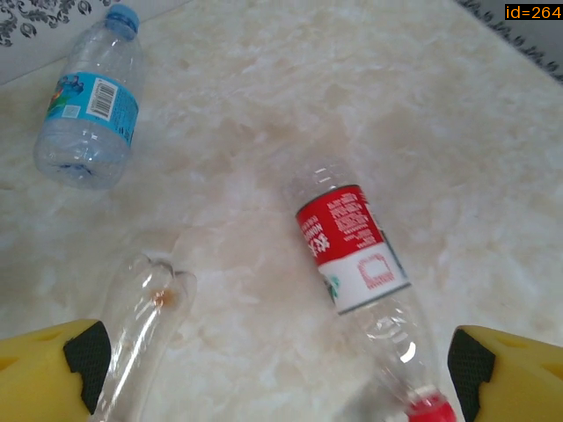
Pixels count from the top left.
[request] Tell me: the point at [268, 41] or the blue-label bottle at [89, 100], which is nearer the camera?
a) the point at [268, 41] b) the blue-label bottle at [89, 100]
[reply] b) the blue-label bottle at [89, 100]
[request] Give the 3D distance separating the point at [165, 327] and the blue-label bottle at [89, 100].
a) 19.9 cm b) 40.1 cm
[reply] a) 19.9 cm
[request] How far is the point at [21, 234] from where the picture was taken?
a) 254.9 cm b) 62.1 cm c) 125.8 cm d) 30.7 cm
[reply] d) 30.7 cm
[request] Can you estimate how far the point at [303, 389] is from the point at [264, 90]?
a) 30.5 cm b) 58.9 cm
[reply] a) 30.5 cm
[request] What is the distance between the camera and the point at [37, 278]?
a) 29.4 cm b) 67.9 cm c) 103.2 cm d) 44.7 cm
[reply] a) 29.4 cm
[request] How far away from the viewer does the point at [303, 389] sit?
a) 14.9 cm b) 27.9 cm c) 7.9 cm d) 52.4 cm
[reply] b) 27.9 cm
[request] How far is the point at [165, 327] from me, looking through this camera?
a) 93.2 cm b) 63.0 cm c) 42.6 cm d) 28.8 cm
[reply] d) 28.8 cm
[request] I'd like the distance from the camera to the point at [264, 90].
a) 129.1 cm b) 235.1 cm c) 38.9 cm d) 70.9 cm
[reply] c) 38.9 cm
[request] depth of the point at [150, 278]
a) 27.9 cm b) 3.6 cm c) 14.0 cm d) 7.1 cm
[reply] a) 27.9 cm
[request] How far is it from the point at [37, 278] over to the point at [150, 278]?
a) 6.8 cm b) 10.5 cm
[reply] b) 10.5 cm
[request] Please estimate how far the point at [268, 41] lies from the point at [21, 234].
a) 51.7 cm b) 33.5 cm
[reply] b) 33.5 cm
